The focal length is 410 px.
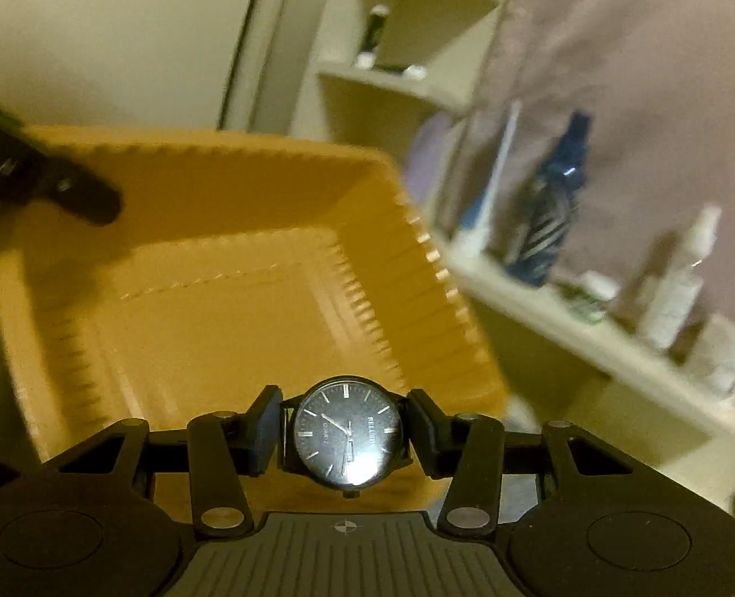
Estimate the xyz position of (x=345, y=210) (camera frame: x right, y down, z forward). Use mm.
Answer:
(-16, -66, 308)

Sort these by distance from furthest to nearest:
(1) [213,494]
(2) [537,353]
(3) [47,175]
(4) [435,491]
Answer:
(2) [537,353] → (4) [435,491] → (3) [47,175] → (1) [213,494]

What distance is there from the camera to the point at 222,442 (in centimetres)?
7.9

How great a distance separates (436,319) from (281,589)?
26.4 centimetres

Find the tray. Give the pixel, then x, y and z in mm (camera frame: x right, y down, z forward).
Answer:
(211, 301), at (-88, 2, 226)

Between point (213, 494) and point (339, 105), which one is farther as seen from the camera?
point (339, 105)

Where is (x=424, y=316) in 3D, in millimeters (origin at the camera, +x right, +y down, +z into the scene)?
(41, 13, 301)

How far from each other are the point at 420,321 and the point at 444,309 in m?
0.02

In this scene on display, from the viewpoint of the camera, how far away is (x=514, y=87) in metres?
0.33

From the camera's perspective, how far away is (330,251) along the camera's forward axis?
0.31 meters

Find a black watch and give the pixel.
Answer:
(345, 447)

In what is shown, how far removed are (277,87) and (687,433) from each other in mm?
640

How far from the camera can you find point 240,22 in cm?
42.8

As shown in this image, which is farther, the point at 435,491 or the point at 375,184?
the point at 375,184

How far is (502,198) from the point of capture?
0.35m

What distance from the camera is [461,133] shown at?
0.39 m

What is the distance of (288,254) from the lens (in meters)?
0.28

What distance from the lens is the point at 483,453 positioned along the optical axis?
0.255ft

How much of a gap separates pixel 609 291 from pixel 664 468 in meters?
0.21
